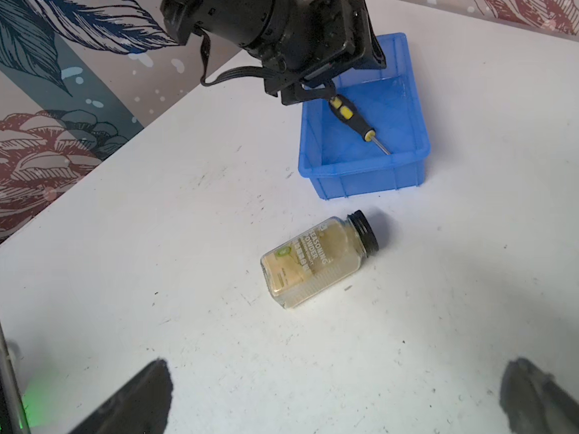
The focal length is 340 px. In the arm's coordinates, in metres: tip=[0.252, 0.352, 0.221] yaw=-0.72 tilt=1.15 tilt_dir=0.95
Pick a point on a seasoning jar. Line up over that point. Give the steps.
Seasoning jar: at (312, 261)
Going straight down, the gripper lands at: (391, 433)
Error right in the image ≈ -0.056 m
Error up in the image ≈ 0.117 m
Image right, in the arm's axes = (cos(yaw), sin(yaw)) = (cos(-0.72), sin(-0.72)) = (0.752, -0.659)
Image up, in the arm's axes = (-sin(yaw), cos(yaw)) = (0.659, 0.752)
Move = error right × image right + error up × image up = -0.056 × (0.752, -0.659) + 0.117 × (0.659, 0.752) = (0.035, 0.125) m
Target = tip + move = (0.252, 0.352) + (0.035, 0.125) = (0.287, 0.477) m
Length of the move = √(0.035² + 0.125²) = 0.130 m
Already lined up (within 0.02 m)? 0.130 ≥ 0.02, so no
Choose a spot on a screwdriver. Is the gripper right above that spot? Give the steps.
Screwdriver: at (342, 108)
Going straight down, the gripper lands at: (391, 433)
Error right in the image ≈ -0.027 m
Error up in the image ≈ 0.308 m
Image right, in the arm's axes = (cos(yaw), sin(yaw)) = (cos(-0.72), sin(-0.72)) = (0.752, -0.659)
Image up, in the arm's axes = (-sin(yaw), cos(yaw)) = (0.659, 0.752)
Move = error right × image right + error up × image up = -0.027 × (0.752, -0.659) + 0.308 × (0.659, 0.752) = (0.183, 0.249) m
Target = tip + move = (0.252, 0.352) + (0.183, 0.249) = (0.435, 0.601) m
Length of the move = √(0.183² + 0.249²) = 0.309 m
Lined up (within 0.02 m)? 0.309 ≥ 0.02, so no
